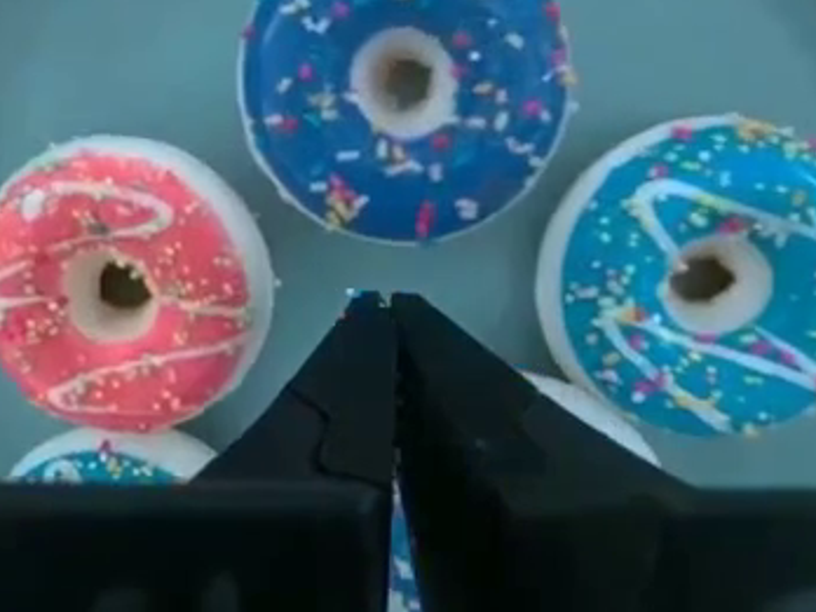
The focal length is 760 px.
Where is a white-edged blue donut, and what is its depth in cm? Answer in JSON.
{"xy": [90, 456], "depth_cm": 11.9}
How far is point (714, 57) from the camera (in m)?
0.11
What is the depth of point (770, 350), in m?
0.11
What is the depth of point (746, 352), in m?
0.11
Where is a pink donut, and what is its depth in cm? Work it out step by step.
Location: (120, 282)
Endpoints: (21, 169), (220, 397)
Apparent size = √((220 - 21)² + (397 - 169)²) = 303 px
True size ≈ 4.4 cm
Distance = focal length × true size / apparent size = 760 × 4.4 / 303 = 11.0 cm
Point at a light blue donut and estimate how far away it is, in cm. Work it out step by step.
Location: (721, 191)
Endpoints: (628, 411), (800, 139)
Apparent size = √((800 - 628)² + (411 - 139)²) = 322 px
True size ≈ 4.5 cm
Distance = focal length × true size / apparent size = 760 × 4.5 / 322 = 10.6 cm
